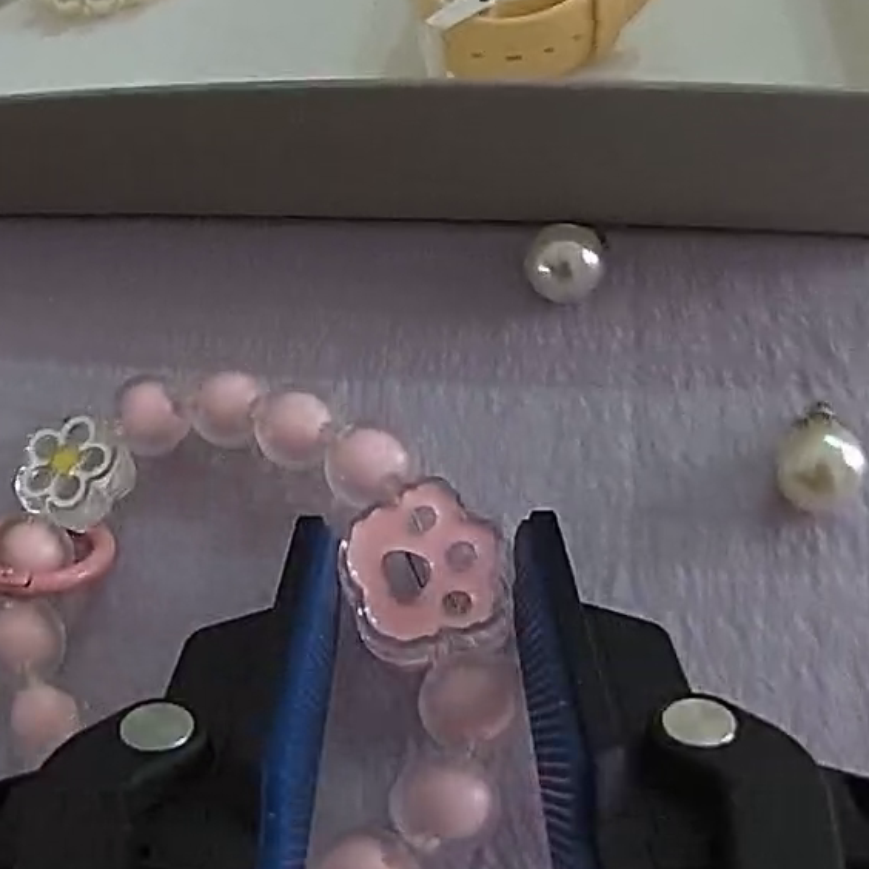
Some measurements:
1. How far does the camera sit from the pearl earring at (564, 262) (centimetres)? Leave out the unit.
15.7
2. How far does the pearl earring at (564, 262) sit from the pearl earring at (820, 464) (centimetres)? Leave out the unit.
5.4
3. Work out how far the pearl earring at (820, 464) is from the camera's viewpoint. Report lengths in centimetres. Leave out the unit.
12.9
